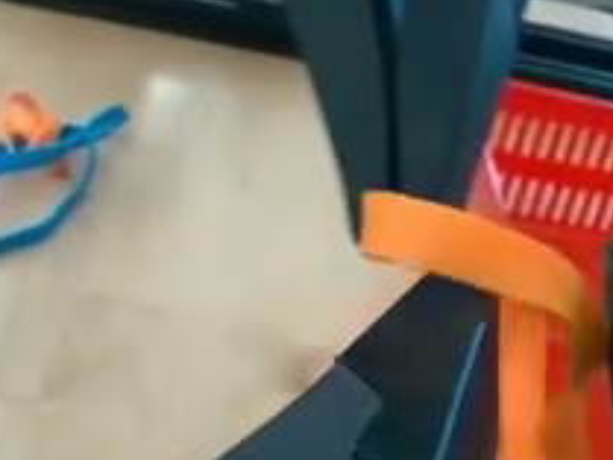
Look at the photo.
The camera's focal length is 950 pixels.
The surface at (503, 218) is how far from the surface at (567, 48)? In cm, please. 25.8 cm
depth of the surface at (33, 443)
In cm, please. 25.2 cm
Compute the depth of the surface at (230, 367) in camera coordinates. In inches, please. 11.2 in
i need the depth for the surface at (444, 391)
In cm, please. 7.0 cm
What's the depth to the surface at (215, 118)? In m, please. 0.396 m
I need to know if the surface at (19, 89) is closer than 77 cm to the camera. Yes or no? yes
